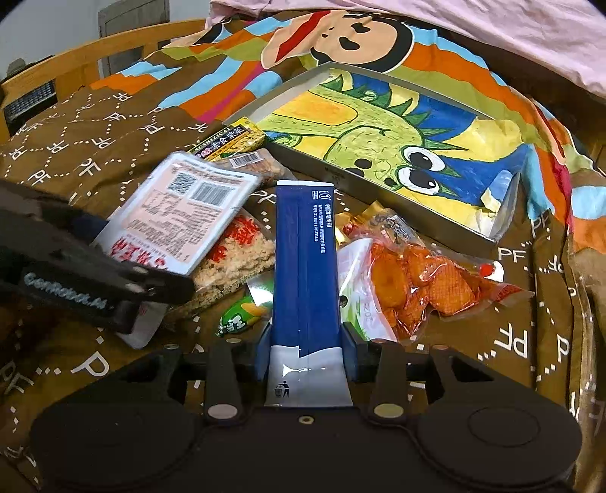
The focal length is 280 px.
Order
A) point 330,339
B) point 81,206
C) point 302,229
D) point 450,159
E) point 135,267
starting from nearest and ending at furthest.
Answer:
1. point 135,267
2. point 330,339
3. point 302,229
4. point 81,206
5. point 450,159

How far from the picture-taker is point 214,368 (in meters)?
0.075

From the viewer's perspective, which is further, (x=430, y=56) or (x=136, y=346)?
(x=430, y=56)

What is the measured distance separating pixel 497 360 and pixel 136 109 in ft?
1.769

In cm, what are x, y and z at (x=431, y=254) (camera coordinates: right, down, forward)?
(8.1, -0.4, 17.2)

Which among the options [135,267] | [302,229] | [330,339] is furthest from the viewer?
[302,229]

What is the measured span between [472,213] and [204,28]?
0.898m

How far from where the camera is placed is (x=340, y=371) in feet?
0.391

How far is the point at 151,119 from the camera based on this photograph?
1.086 feet

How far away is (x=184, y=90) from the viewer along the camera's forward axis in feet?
1.279

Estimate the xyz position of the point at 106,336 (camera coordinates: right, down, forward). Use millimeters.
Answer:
(-127, 48, 142)

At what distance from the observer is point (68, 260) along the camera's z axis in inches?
2.83

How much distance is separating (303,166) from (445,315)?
20.3 centimetres

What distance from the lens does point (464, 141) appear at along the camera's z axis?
0.329 meters

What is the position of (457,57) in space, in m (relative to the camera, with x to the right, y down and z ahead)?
(0.286, -0.384, 0.373)

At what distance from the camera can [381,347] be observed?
9.3 centimetres

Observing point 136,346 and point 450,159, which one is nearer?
point 136,346

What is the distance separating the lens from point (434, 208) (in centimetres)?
26.3

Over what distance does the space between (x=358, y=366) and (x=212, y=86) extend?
499mm

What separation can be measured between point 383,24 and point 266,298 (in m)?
0.613

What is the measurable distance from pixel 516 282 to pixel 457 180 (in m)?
0.143

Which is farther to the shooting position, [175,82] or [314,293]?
[175,82]

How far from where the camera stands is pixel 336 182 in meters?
0.272
